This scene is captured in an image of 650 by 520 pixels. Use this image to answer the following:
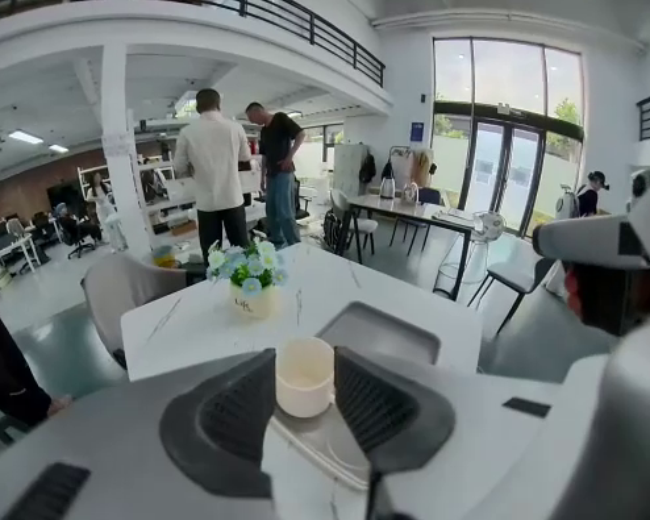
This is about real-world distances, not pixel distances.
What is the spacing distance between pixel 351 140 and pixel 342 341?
18.865ft

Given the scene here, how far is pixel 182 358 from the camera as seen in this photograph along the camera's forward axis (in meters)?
0.31

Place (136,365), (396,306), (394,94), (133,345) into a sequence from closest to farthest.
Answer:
(136,365) → (133,345) → (396,306) → (394,94)

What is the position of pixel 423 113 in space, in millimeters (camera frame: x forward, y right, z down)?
(3696, 2317, -3276)

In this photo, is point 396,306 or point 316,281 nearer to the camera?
point 396,306

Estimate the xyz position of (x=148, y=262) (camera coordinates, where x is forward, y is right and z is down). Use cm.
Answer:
(154.8, -177.2, 4.4)

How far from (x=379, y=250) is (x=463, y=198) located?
10.567 ft

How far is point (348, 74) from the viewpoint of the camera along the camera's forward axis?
8.576ft

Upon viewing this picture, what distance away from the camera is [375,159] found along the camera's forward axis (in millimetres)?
4748

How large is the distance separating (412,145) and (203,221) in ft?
15.66

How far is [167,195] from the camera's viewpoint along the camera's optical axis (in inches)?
73.29

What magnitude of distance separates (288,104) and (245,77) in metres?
1.48

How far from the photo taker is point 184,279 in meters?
0.78

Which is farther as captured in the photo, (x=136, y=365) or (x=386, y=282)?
(x=386, y=282)

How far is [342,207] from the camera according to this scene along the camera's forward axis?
193.6 centimetres

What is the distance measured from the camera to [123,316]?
0.36m

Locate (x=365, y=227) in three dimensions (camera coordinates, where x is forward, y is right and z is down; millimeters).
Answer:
(1990, 410, -332)

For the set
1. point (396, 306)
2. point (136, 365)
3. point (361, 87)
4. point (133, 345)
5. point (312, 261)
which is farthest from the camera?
point (361, 87)

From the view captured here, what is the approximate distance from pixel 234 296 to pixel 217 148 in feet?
3.95

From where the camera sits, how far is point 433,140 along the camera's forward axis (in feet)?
13.11

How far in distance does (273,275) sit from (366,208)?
1.45m

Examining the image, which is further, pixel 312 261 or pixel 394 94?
pixel 394 94

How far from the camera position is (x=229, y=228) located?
1406mm
